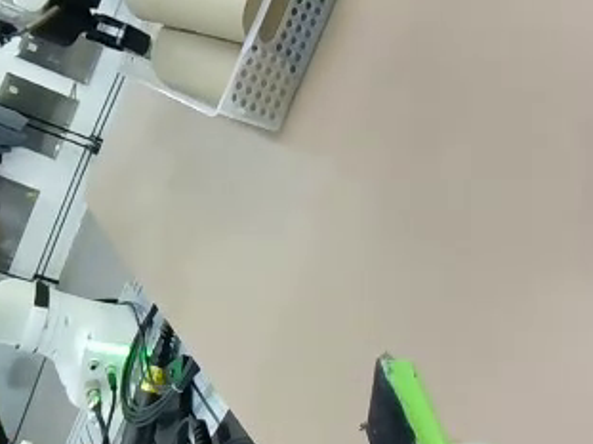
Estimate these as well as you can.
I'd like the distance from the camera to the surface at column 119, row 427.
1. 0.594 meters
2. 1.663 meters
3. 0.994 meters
3
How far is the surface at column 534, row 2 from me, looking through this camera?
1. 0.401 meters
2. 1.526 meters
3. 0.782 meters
1
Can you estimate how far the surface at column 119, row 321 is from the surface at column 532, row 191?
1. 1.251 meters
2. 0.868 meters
2
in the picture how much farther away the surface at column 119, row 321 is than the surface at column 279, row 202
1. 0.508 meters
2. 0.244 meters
1
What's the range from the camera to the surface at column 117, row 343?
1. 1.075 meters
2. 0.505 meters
1
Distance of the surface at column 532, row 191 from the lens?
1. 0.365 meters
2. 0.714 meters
1
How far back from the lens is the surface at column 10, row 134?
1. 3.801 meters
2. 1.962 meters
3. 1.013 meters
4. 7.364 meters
1
